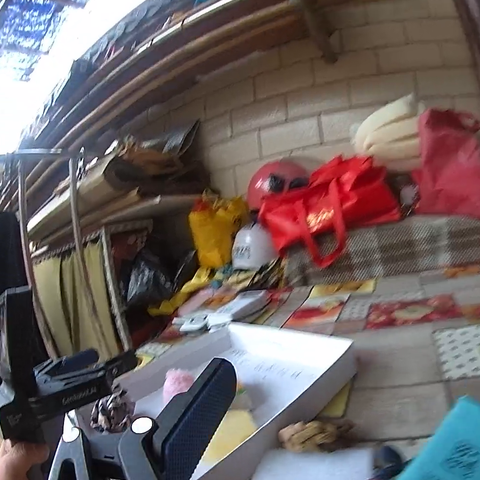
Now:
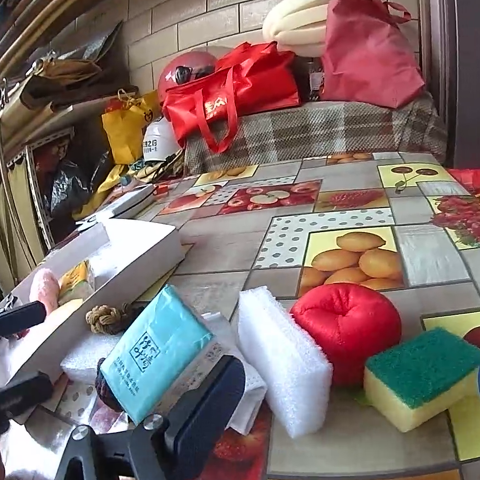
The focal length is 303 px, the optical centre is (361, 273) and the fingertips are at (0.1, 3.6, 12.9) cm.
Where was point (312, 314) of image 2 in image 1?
out of view
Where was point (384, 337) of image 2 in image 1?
out of view
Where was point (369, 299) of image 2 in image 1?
out of view
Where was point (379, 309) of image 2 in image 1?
out of view
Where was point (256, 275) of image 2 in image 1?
[454, 386]
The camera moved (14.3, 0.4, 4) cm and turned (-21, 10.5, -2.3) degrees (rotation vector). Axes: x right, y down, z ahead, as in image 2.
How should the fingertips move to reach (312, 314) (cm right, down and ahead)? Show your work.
Same point in image 1: out of view, so can't triangulate
Depth ~ 17.2 cm
Right of the camera = (x - centre x) * depth / focal length = (312 - 361) * 17.2 / 303 = -2.8 cm
Down from the camera = (y - centre y) * depth / focal length = (314 - 273) * 17.2 / 303 = 2.3 cm
From the fingertips = (right, down, depth) - fingertips = (-2.8, 2.3, 17.2) - (0.1, 3.6, 12.9) = (-2.9, -1.3, 4.3) cm
Is that point where the fingertips would close? no
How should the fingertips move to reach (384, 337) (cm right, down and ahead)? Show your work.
Same point in image 1: out of view, so can't triangulate
Depth ~ 16.8 cm
Right of the camera = (x - centre x) * depth / focal length = (384 - 361) * 16.8 / 303 = 1.3 cm
Down from the camera = (y - centre y) * depth / focal length = (337 - 273) * 16.8 / 303 = 3.5 cm
From the fingertips = (right, down, depth) - fingertips = (1.3, 3.5, 16.8) - (0.1, 3.6, 12.9) = (1.2, -0.1, 3.9) cm
Is that point where the fingertips would close? no
